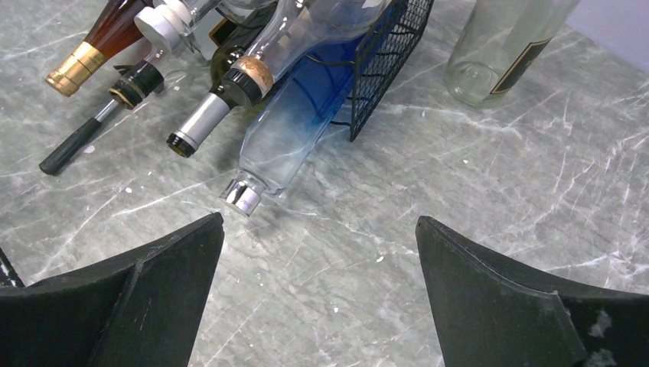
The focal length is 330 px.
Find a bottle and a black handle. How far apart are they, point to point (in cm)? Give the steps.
Bottle: pixel (113, 34), depth ≈ 39.1 cm
Black handle: pixel (60, 157), depth ≈ 37.8 cm
Gap across the image ≈ 15.7 cm
Depth gap = 39.1 - 37.8 = 1.3 cm
Total distance = √(gap across the image² + depth gap²) = √(15.7² + 1.3²) = 15.8 cm
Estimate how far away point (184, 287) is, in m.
0.111
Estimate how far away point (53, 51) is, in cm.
44.6
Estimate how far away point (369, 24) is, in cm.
28.3
